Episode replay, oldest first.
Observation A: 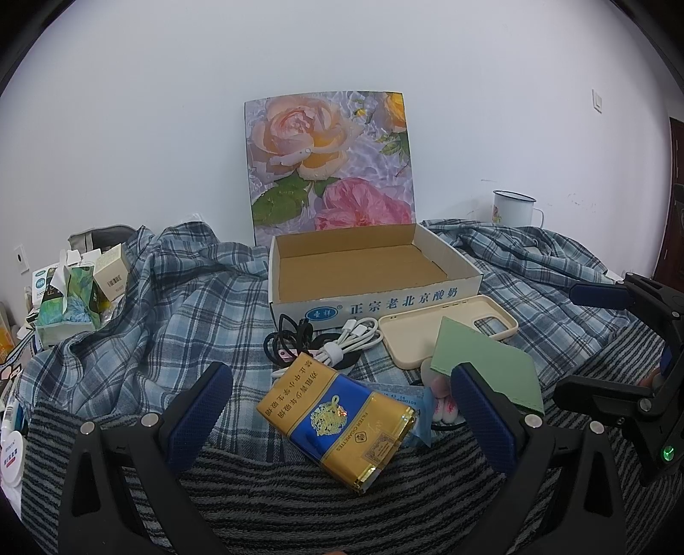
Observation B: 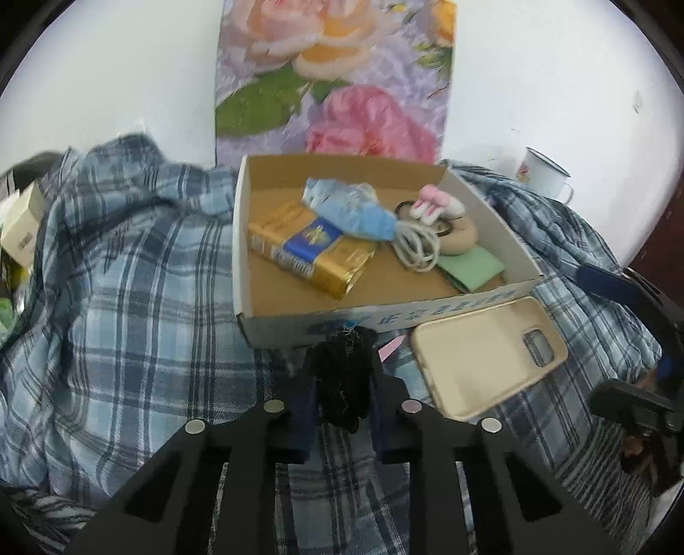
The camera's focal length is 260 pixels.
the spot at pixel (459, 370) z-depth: 15.7 centimeters.
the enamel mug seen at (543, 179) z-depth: 33.4 centimeters.
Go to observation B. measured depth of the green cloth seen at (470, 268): 20.9 centimeters.
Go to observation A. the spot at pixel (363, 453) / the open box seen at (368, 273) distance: 26.6 centimeters.
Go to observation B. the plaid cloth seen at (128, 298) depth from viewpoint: 13.7 centimeters.
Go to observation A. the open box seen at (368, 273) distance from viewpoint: 35.9 centimeters.
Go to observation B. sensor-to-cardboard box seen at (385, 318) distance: 14.5 centimeters.
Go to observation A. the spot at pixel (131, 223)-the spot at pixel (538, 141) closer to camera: The spot at pixel (131, 223).
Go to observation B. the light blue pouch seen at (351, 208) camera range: 18.0 centimeters.
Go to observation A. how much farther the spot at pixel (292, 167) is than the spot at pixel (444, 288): 14.5 centimeters.
